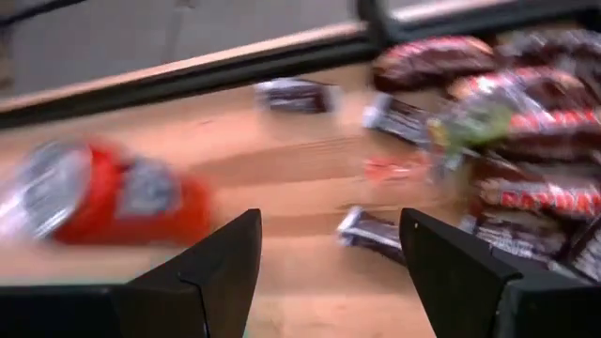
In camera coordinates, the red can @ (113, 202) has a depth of 16.5 cm.
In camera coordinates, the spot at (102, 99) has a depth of 32.4 cm.
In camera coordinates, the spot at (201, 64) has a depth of 29.5 cm.
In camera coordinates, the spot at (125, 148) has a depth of 31.2 cm.
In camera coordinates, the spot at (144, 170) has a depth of 19.0 cm.
